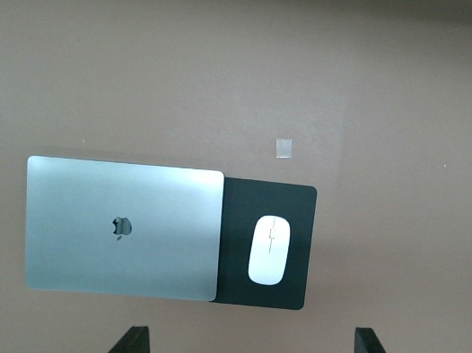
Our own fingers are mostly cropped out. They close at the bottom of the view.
1. What distance along the pointing axis separates the jaws from the closed silver laptop near (124,228) (centimetres)? Answer in a sentence.
The remaining forward travel before the fingers are even with the closed silver laptop near (124,228) is 38.2 cm.
2. How far left or right of the fingertips is the closed silver laptop near (124,228) (centimetres)? Answer in a sentence.
Laterally, the closed silver laptop near (124,228) lies away from the gripper tips by 22.7 cm left.
3. Distance the end effector must still advance to draw even with the white mouse near (269,250) (centimetres)? Answer in a sentence.
For the fingertips to be even with the white mouse near (269,250), the arm must advance 39.6 cm.
